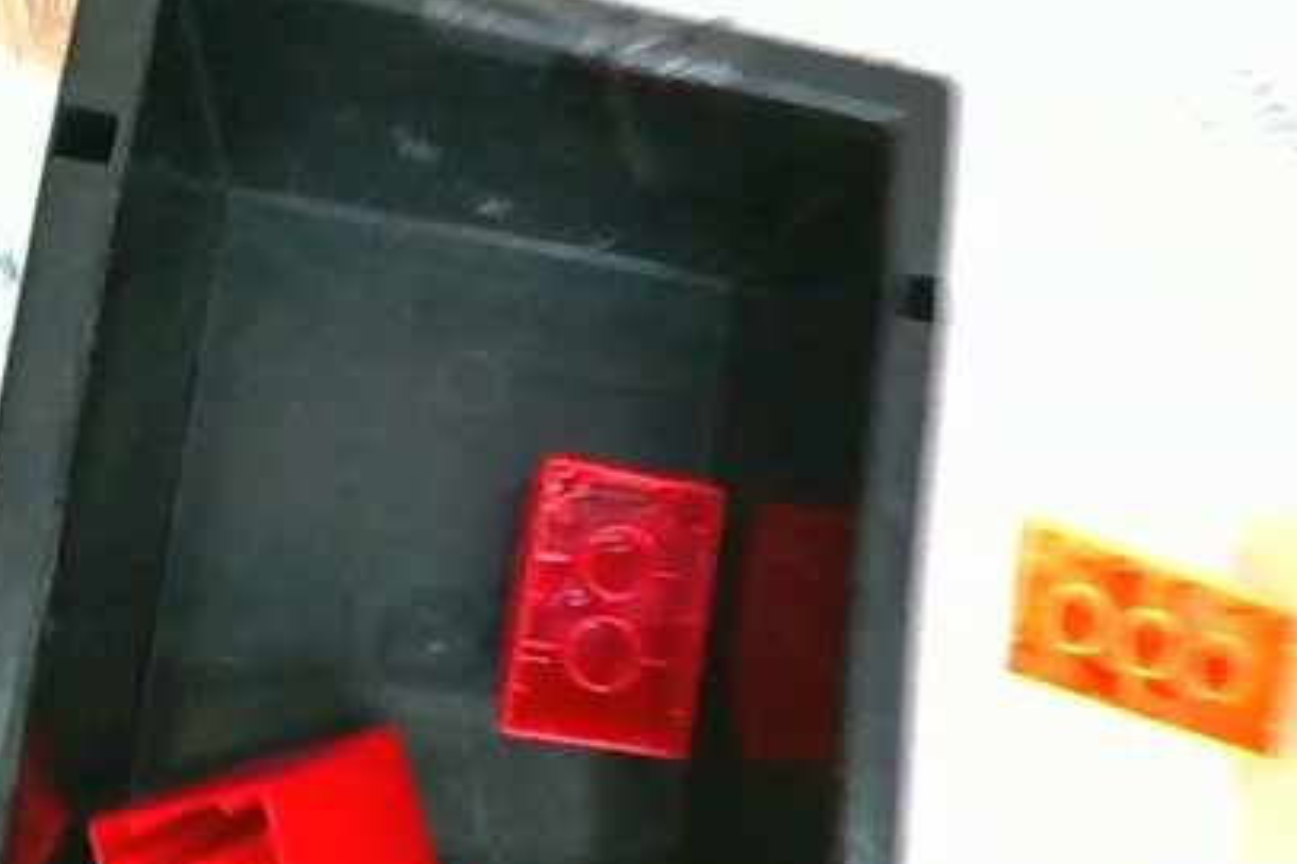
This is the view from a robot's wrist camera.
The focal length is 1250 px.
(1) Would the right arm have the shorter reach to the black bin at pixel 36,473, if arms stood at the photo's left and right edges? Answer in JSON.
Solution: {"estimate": "no"}
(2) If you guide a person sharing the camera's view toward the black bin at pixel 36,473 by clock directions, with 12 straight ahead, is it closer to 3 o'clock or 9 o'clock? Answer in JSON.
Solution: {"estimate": "9 o'clock"}
